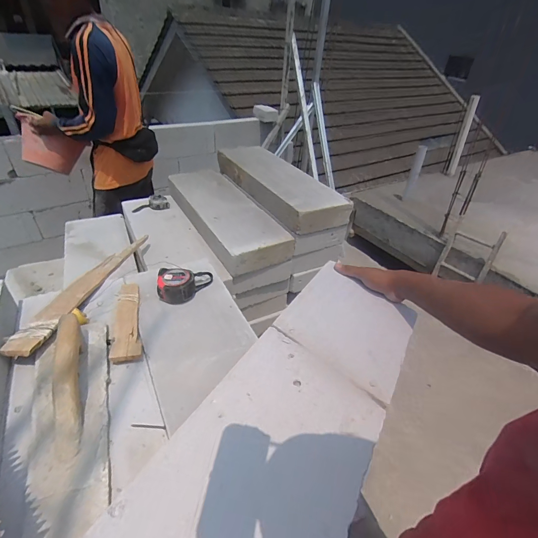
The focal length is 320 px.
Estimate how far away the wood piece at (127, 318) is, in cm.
61.0
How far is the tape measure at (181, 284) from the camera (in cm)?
69.0
